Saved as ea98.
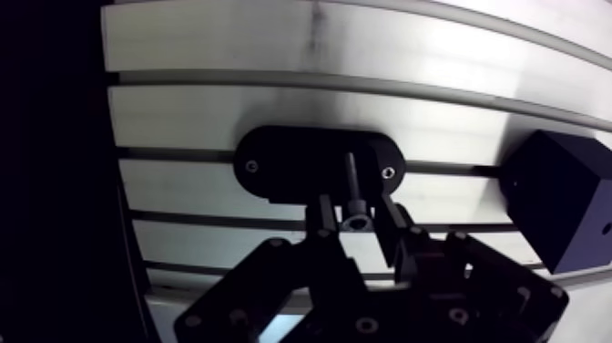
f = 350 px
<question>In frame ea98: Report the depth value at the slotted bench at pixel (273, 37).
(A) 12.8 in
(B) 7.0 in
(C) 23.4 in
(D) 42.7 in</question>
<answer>B</answer>
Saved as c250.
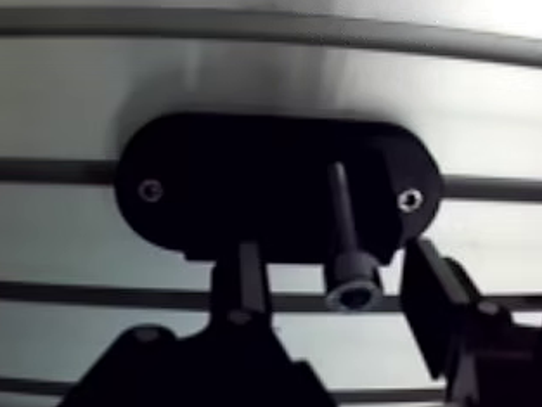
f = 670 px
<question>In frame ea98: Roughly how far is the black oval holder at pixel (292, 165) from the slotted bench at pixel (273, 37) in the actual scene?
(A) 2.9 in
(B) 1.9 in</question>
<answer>A</answer>
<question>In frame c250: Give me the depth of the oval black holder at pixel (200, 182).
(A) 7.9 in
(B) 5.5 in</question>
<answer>A</answer>
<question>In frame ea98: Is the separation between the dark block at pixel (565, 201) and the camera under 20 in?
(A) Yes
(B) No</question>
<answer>A</answer>
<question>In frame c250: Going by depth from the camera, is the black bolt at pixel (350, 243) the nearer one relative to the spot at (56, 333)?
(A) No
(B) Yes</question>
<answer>B</answer>
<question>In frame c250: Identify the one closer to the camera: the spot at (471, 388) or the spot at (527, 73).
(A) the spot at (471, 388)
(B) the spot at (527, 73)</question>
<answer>A</answer>
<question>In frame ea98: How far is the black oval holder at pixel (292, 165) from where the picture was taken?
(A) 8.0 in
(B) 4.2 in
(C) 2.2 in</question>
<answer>A</answer>
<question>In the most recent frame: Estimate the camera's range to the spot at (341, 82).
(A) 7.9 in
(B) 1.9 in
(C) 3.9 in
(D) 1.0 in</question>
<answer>A</answer>
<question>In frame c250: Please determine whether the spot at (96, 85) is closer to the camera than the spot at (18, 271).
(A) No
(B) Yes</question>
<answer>B</answer>
